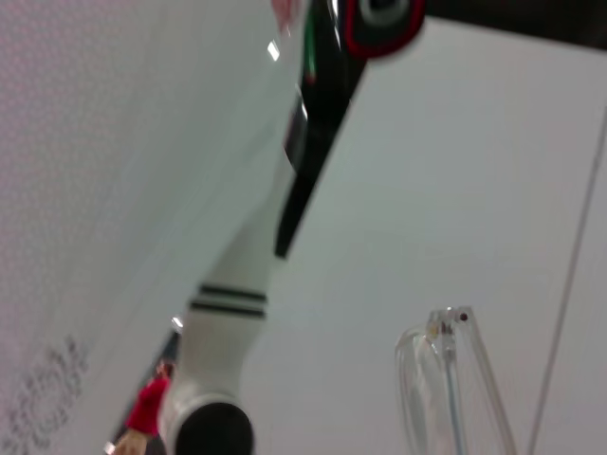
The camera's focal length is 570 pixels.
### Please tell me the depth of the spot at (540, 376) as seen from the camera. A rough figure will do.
0.78 metres.

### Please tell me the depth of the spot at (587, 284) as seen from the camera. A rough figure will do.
0.84 metres.

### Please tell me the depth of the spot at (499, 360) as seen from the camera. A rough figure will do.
0.80 metres.

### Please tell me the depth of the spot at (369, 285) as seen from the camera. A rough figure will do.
0.86 metres.

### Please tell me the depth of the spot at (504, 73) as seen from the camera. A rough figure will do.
1.06 metres.

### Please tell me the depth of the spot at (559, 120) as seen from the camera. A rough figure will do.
0.99 metres.

